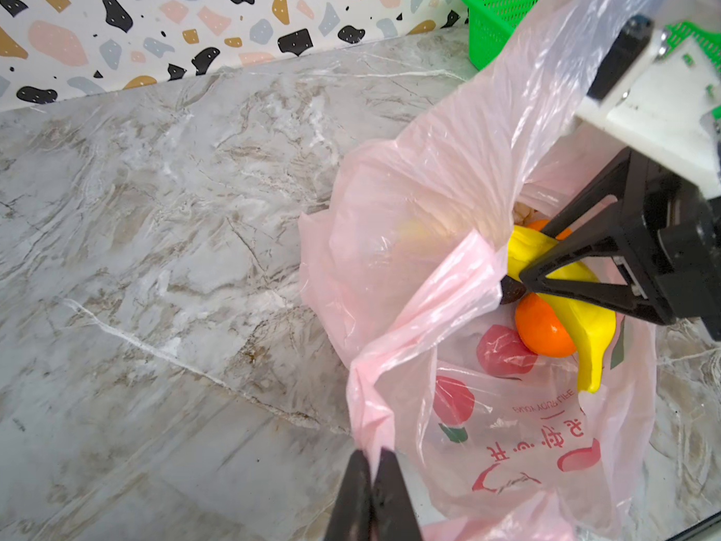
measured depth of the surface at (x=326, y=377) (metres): 0.329
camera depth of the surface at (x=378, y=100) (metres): 0.532
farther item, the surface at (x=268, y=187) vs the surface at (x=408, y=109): surface at (x=408, y=109)
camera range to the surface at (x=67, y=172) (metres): 0.473
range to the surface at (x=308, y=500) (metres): 0.281
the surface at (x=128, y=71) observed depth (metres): 0.572
